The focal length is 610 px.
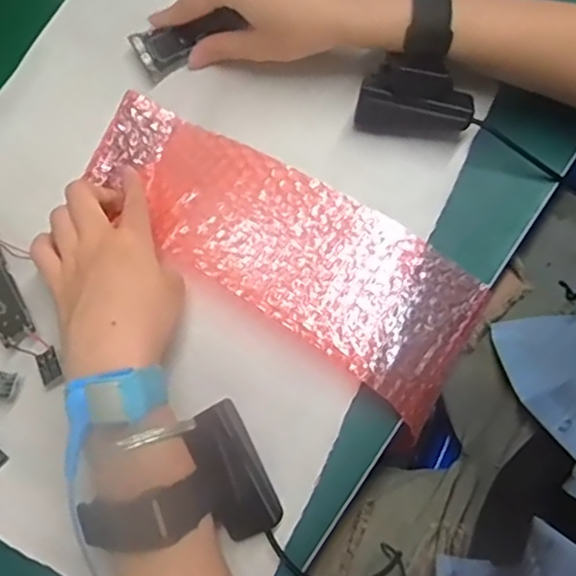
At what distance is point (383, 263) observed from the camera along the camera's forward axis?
369 millimetres

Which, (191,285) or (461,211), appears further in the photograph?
(461,211)

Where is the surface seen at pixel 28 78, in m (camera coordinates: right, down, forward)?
(-0.179, -0.145, 0.423)

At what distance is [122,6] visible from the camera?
0.426 meters

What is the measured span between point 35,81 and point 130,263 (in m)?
0.187

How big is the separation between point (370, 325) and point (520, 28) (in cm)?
19.6

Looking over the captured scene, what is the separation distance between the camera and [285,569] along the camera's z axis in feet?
1.084

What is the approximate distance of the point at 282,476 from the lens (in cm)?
35.1

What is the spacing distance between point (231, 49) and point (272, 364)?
207mm

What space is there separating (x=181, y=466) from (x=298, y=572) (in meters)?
0.098

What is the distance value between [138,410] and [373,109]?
235mm

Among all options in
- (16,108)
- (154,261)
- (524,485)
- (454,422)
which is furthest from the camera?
(454,422)

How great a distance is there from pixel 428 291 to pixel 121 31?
27.6 centimetres

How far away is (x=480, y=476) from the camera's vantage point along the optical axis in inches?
21.80

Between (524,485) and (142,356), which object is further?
(524,485)

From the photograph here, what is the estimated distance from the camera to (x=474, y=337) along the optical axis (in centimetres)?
62.0

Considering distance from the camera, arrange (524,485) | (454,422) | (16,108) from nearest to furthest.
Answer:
(16,108) < (524,485) < (454,422)

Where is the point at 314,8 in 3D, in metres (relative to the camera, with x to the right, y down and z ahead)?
(0.016, -0.167, 0.366)

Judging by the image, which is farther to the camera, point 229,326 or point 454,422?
point 454,422

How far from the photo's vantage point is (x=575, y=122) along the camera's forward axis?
406mm

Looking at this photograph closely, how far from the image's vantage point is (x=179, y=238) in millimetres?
362

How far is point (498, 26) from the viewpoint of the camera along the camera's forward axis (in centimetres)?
35.9

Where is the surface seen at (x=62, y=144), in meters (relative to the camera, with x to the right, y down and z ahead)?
(-0.151, -0.096, 0.410)
